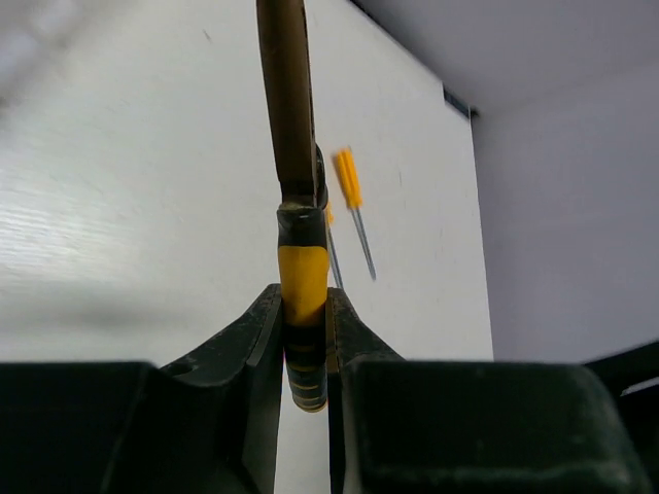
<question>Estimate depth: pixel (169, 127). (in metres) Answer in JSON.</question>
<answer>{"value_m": 0.331}</answer>
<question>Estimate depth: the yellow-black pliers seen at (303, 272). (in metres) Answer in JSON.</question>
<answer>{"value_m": 0.127}</answer>
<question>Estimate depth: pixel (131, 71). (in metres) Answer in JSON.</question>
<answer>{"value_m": 0.313}</answer>
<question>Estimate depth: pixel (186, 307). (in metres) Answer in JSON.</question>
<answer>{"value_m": 0.320}</answer>
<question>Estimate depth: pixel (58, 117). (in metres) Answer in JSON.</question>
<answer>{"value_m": 0.272}</answer>
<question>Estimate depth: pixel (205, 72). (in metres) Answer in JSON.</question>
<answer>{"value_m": 0.363}</answer>
